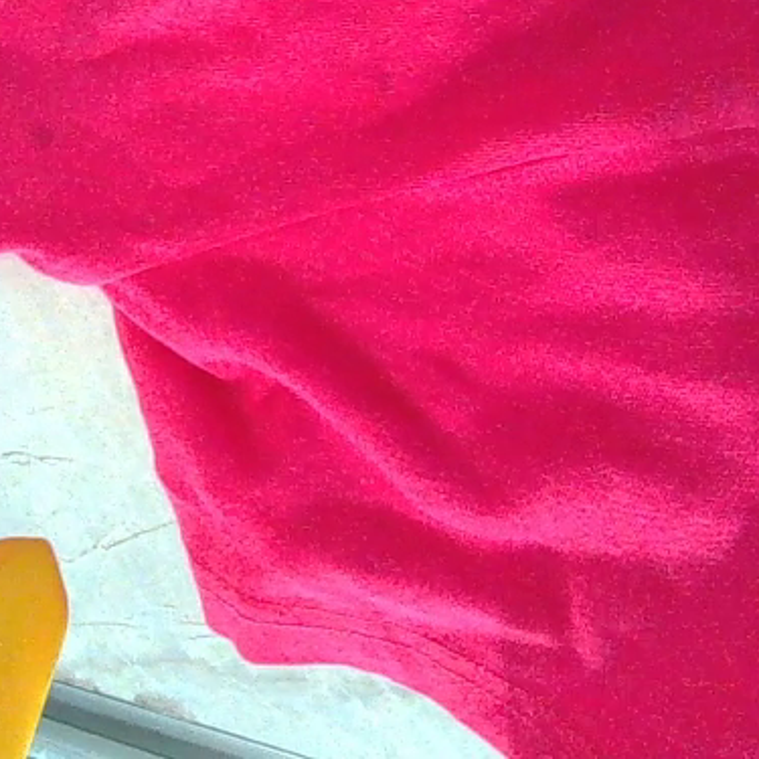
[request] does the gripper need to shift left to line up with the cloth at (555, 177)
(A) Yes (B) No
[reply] B
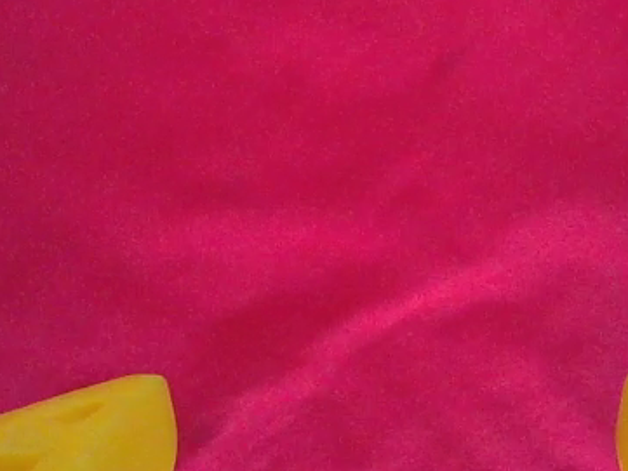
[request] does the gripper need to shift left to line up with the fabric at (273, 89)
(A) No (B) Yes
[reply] B
